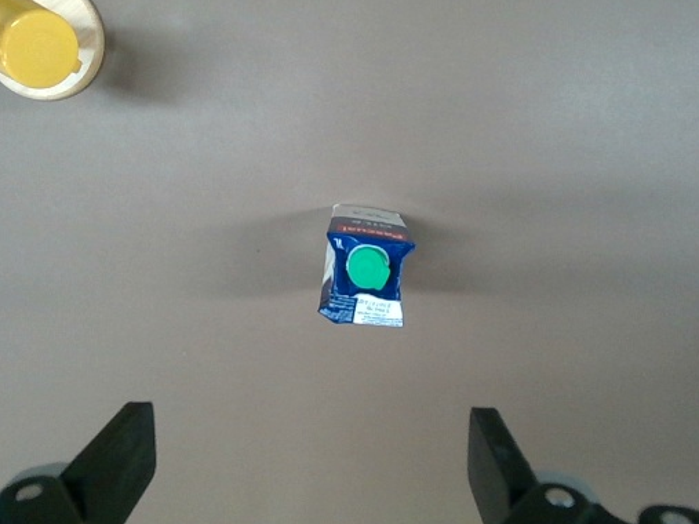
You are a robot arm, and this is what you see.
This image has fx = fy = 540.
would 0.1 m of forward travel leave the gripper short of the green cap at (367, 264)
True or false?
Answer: True
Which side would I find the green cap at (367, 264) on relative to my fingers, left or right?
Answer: Right
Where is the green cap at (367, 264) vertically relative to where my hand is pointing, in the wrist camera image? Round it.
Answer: Up 0.02 m
